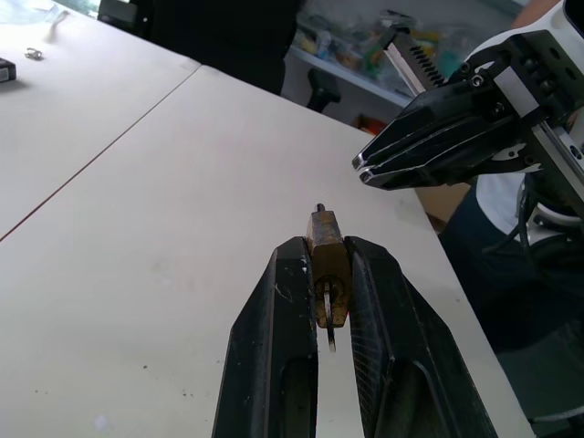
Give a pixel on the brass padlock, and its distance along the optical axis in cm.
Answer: 328,260, 8.9 cm
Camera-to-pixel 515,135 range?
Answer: Roughly 13.7 cm.
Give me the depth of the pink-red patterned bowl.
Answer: I can't spot any pink-red patterned bowl.
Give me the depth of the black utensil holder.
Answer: I don't see a black utensil holder.
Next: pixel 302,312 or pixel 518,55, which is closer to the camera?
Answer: Pixel 302,312 is closer.
